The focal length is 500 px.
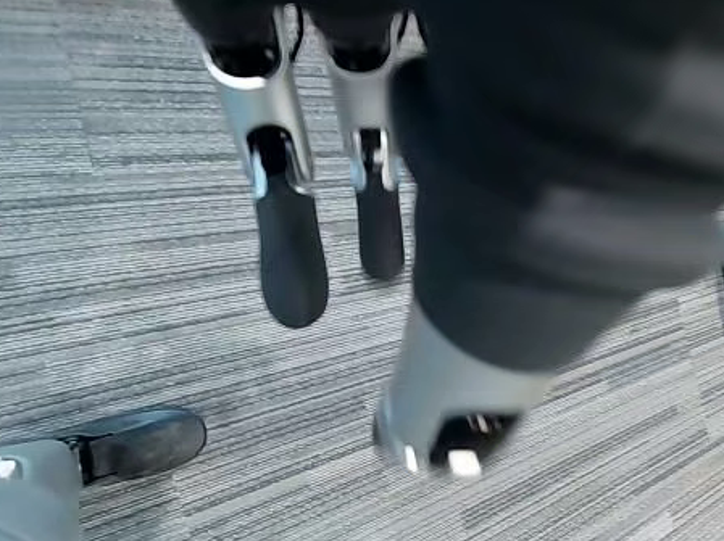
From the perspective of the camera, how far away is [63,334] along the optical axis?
544 millimetres

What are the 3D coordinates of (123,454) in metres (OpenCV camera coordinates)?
(-0.228, 0.180, 0.500)

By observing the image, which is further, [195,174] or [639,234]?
[195,174]

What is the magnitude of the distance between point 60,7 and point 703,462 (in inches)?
51.42

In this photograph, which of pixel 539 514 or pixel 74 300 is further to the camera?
pixel 539 514

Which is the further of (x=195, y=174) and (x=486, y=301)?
(x=195, y=174)

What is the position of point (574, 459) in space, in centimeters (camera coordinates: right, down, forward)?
(36.2, 32.2, 79.3)

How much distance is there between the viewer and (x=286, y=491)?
0.585 m

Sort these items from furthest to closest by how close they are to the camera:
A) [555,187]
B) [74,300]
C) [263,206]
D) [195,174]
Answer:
[195,174] → [74,300] → [263,206] → [555,187]

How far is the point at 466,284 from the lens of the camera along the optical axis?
0.073m

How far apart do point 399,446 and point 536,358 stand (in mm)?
42

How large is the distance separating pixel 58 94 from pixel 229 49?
57.1 cm

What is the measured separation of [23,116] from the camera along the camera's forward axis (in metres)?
0.579

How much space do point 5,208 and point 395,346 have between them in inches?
17.40

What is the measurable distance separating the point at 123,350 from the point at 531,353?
0.560 m

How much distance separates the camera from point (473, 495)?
69.0 cm

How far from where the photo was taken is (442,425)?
0.094m

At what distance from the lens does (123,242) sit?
0.586m

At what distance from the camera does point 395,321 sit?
2.290ft

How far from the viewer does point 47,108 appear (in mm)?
590

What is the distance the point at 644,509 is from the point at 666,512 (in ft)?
0.254

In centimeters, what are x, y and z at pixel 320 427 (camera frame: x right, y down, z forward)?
(-5.2, 19.6, 61.8)

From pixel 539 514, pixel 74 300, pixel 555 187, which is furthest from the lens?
pixel 539 514
